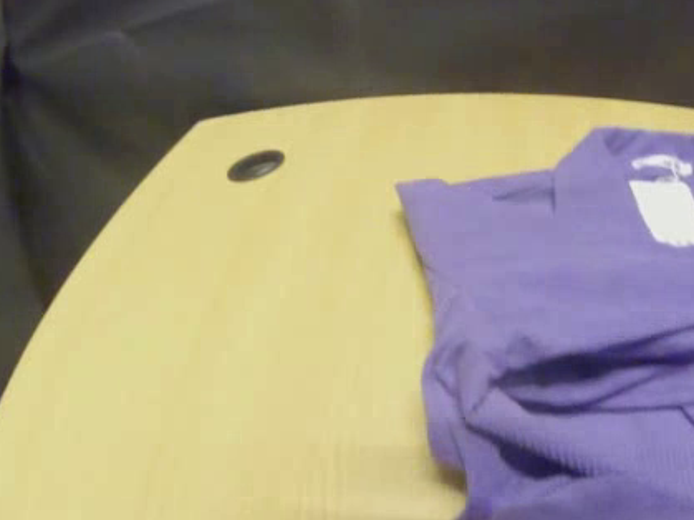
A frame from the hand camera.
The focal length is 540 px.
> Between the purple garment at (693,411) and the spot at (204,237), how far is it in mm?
About 412 mm
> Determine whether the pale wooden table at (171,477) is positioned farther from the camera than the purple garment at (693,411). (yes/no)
Yes
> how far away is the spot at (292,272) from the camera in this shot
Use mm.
About 394 mm
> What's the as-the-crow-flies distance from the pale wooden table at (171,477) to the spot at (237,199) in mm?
About 310 mm
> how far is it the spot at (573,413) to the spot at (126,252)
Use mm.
About 434 mm
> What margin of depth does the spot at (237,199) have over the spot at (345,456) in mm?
About 256 mm
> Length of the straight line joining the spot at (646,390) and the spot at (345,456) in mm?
About 159 mm
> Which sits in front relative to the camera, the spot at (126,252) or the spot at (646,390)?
The spot at (646,390)
